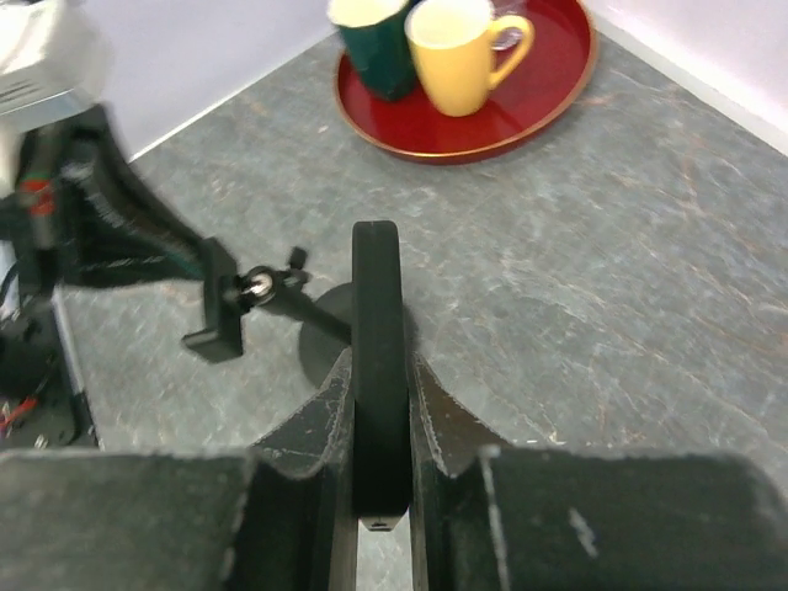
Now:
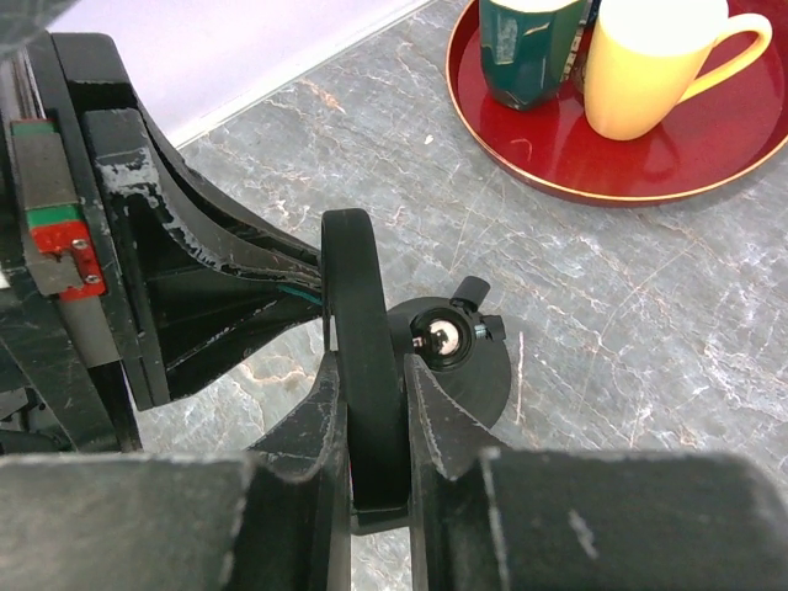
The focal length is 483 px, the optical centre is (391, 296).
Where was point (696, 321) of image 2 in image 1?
[498, 240]
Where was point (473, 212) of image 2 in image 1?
[348, 177]
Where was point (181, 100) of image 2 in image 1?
[154, 117]
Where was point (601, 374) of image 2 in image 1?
[425, 282]
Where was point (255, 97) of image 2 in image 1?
[204, 109]
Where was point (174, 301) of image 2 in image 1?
moved
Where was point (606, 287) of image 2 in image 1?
[436, 221]
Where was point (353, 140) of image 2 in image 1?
[270, 134]
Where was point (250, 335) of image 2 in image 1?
moved
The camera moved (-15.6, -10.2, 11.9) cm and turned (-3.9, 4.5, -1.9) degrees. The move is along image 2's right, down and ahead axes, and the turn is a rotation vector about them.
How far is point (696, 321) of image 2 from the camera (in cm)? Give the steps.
In image 1: (498, 240)
Lens distortion: small
Corrected for the turn = (498, 240) rotated by (3.9, -4.5, 1.9) degrees = (462, 210)
Shift in x = 462 - 696 = -234 px
Pixels from centre = 462 - 391 = 71 px
Depth = (focal length * move right - pixels from centre * move ahead) / shift = (483 * (-15.6) - 71 * 11.9) / (-234) = (-7534.8 - 844.9) / (-234) = -8379.7 / (-234) = 35.8 cm
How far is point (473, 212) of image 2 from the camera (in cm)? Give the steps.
In image 1: (348, 177)
Lens distortion: small
Corrected for the turn = (348, 177) rotated by (3.9, -4.5, 1.9) degrees = (313, 138)
Shift in x = 313 - 473 = -160 px
Pixels from centre = 313 - 391 = -78 px
Depth = (focal length * move right - pixels from centre * move ahead) / shift = (483 * (-15.6) - (-78) * 11.9) / (-160) = (-7534.8 - (-928.2)) / (-160) = -6606.6 / (-160) = 41.3 cm
